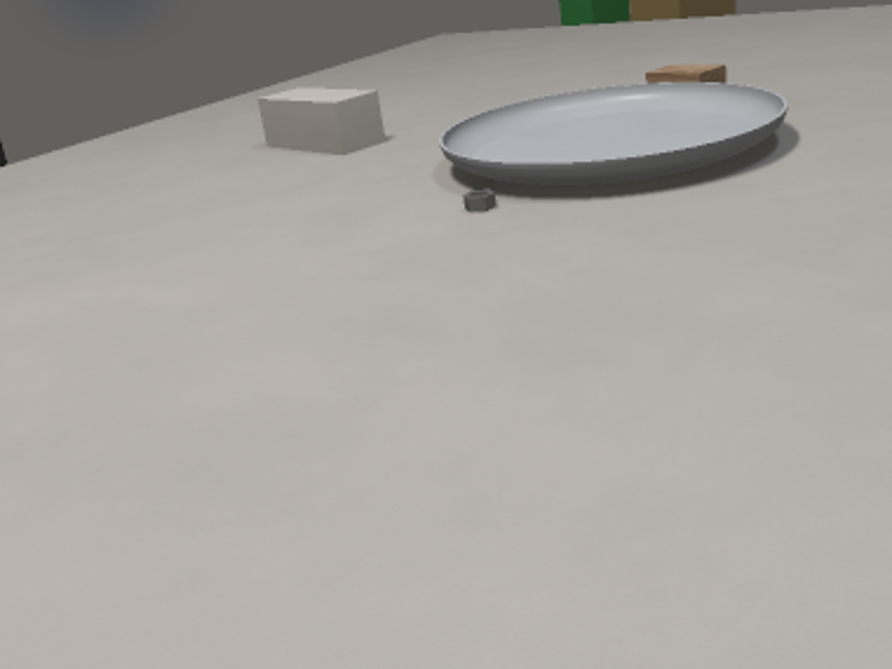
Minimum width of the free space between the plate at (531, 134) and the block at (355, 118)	7.3 cm
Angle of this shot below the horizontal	23 degrees
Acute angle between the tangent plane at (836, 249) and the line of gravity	90 degrees
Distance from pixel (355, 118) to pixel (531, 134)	11.1 cm
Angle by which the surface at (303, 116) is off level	90 degrees
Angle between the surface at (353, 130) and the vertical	1 degree
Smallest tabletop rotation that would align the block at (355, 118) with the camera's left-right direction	46 degrees
